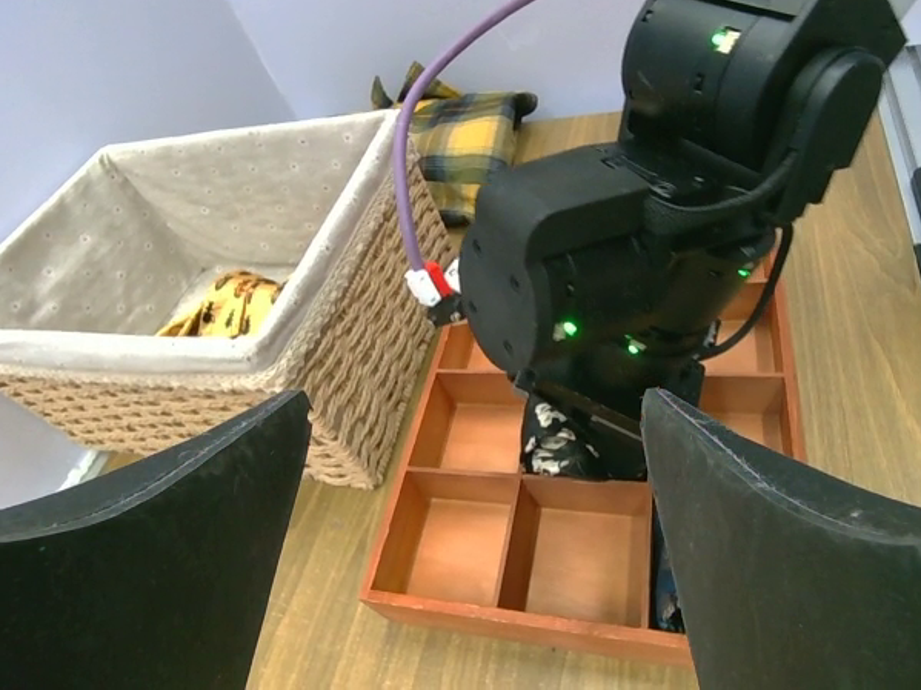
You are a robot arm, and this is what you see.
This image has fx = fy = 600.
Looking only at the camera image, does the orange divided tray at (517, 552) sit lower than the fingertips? yes
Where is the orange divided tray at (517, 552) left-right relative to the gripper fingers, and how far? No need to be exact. right 20 mm
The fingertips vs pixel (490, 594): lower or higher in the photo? higher
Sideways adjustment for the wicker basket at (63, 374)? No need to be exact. left 304 mm
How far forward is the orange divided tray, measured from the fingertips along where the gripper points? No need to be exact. around 54 mm
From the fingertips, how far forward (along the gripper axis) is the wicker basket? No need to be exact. around 168 mm
